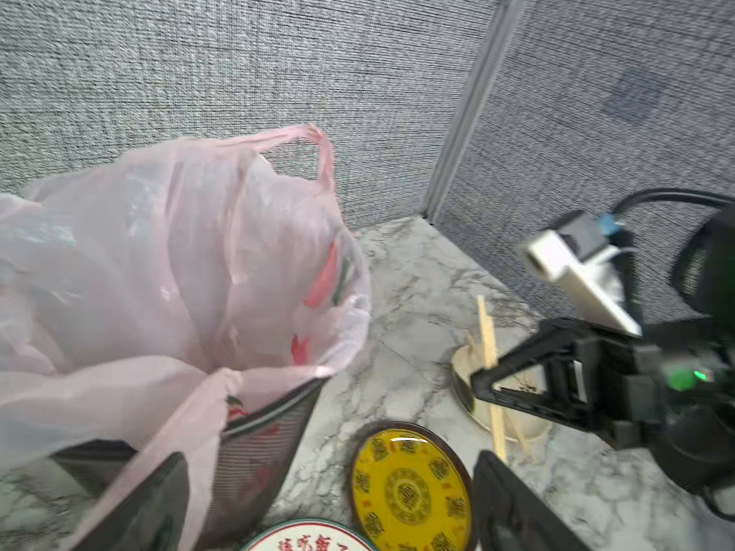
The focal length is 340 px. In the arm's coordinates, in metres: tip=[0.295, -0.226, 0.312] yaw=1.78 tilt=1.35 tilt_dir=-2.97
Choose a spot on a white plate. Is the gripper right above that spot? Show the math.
White plate: pixel (305, 544)
Going straight down, the gripper lands: below the image
Gap right in the image ≈ 0.035 m
Gap up in the image ≈ 0.051 m
Image right, in the arm's axes = (cos(yaw), sin(yaw)) = (cos(1.78), sin(1.78)) = (-0.208, 0.978)
Image up, in the arm's axes = (-sin(yaw), cos(yaw)) = (-0.978, -0.208)
Move = gap right · image right + gap up · image up = 0.035 · (-0.208, 0.978) + 0.051 · (-0.978, -0.208) = (-0.057, 0.024) m
Target = tip + move = (0.295, -0.226) + (-0.057, 0.024) = (0.238, -0.202) m
Length of the move = √((-0.057)² + 0.024²) = 0.062 m
Lined up (within 0.02 m)? 0.062 ≥ 0.02, so no
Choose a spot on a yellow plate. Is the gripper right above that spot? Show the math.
Yellow plate: pixel (408, 474)
Going straight down, the gripper lands: below the image
Gap right in the image ≈ 0.154 m
Gap up in the image ≈ 0.121 m
Image right, in the arm's axes = (cos(yaw), sin(yaw)) = (cos(1.78), sin(1.78)) = (-0.208, 0.978)
Image up, in the arm's axes = (-sin(yaw), cos(yaw)) = (-0.978, -0.208)
Move = gap right · image right + gap up · image up = 0.154 · (-0.208, 0.978) + 0.121 · (-0.978, -0.208) = (-0.150, 0.125) m
Target = tip + move = (0.295, -0.226) + (-0.150, 0.125) = (0.145, -0.101) m
Length of the move = √((-0.150)² + 0.125²) = 0.195 m
Lined up (within 0.02 m)? 0.195 ≥ 0.02, so no
